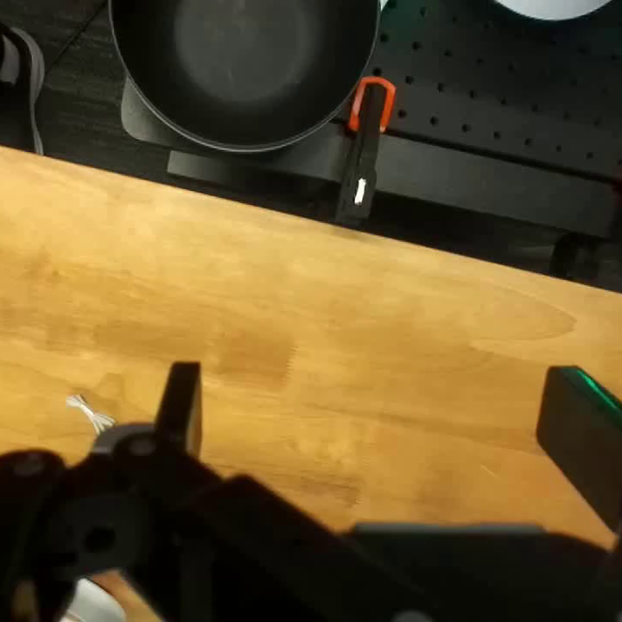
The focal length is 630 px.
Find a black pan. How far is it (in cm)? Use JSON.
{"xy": [245, 52], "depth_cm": 56.5}
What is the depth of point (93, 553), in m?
0.114
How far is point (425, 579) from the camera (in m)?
0.081
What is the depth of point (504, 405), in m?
0.532
